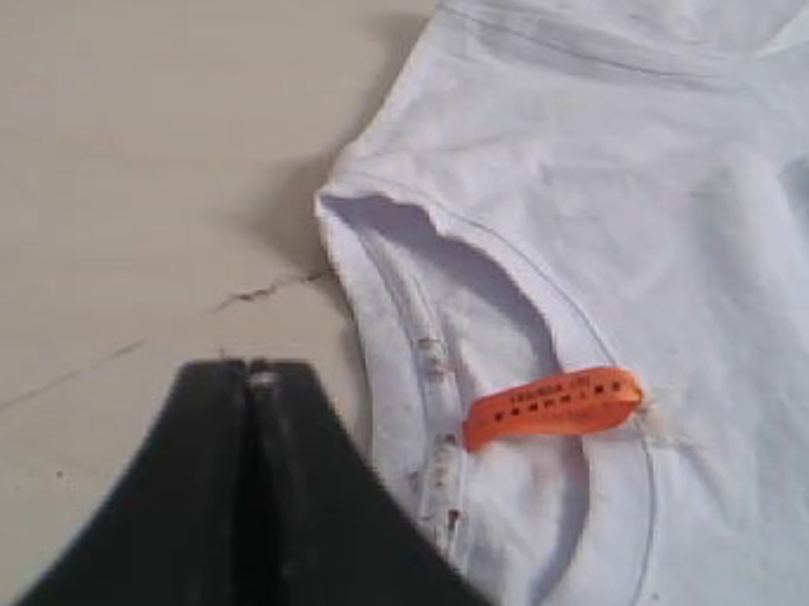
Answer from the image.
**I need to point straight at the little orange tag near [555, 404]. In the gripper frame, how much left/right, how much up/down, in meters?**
0.086 meters to the right, 0.113 meters down

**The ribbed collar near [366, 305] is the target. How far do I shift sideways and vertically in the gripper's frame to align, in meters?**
0.040 meters to the right, 0.114 meters down

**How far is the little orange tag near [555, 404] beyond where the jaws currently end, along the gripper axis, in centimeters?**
17.9 centimeters

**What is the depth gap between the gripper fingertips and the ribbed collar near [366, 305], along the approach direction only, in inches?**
9.3 inches

